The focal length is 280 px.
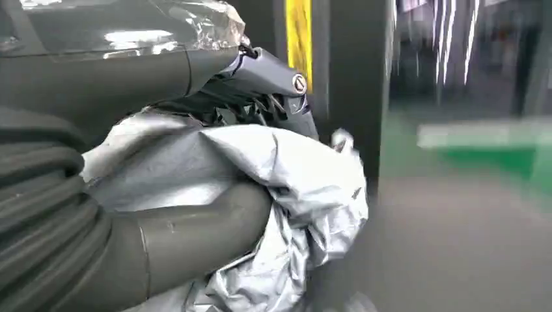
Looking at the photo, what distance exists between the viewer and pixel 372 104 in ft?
0.92

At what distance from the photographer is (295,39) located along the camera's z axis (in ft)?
0.85

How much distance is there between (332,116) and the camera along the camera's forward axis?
284mm
